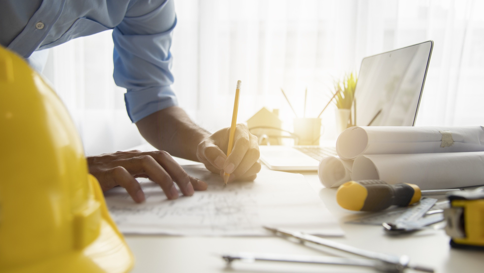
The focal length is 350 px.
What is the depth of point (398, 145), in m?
0.503
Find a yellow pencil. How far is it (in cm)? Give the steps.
Pixel: (233, 126)
Edge pixels: (224, 183), (239, 80)
Apparent span = √((239 − 224)² + (183 − 80)²) = 104 px
Actual span ≈ 17.8 cm
Depth = focal length × actual span ÷ apparent span = 350 × 17.8 ÷ 104 = 59.9 cm
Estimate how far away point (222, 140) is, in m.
0.663
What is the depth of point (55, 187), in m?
0.274
